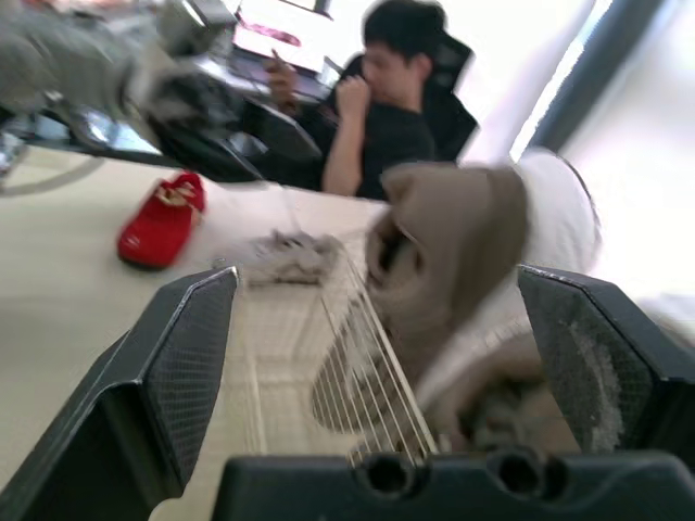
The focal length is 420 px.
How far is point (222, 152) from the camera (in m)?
0.289
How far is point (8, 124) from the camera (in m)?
0.347
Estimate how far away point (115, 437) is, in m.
0.061
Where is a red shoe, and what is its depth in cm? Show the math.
Pixel: (155, 236)
Endpoints: (143, 205), (188, 238)
Apparent size = √((188 − 143)² + (238 − 205)²) = 56 px
True size ≈ 7.0 cm
Distance = focal length × true size ÷ apparent size = 420 × 7.0 ÷ 56 = 52.5 cm
